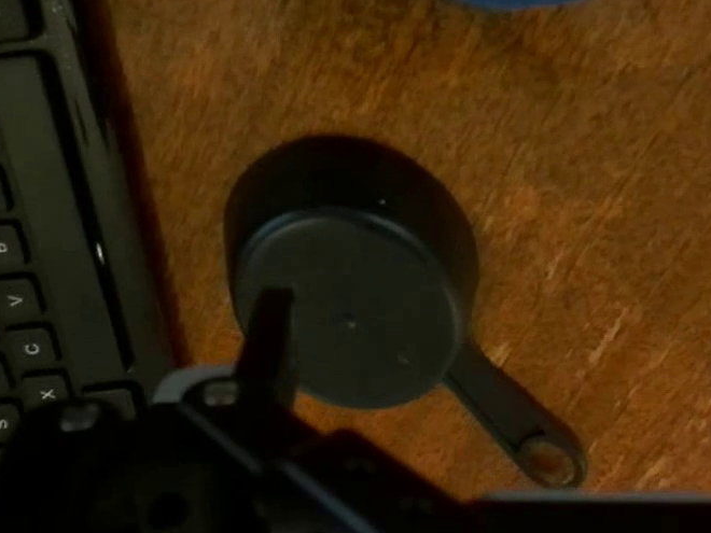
Q1. Estimate the distance from the camera to the spot at pixel 197,58. (Unit: cm) No need to be exact. Tell me briefly.
A1. Somewhere near 24 cm.

Q2. Are the camera and the spot at pixel 190,56 more than 48 cm apart? (yes/no)
A2. No

Q3. Give me the range from the camera to the spot at pixel 98,374. (Unit: cm) No need to be exact. Tell me briefly.
A3. 28 cm, roughly.

Q4. The spot at pixel 170,280 or the spot at pixel 399,16, which one's closer? Answer in a sentence.
A4. It looks like the spot at pixel 399,16 is nearer.

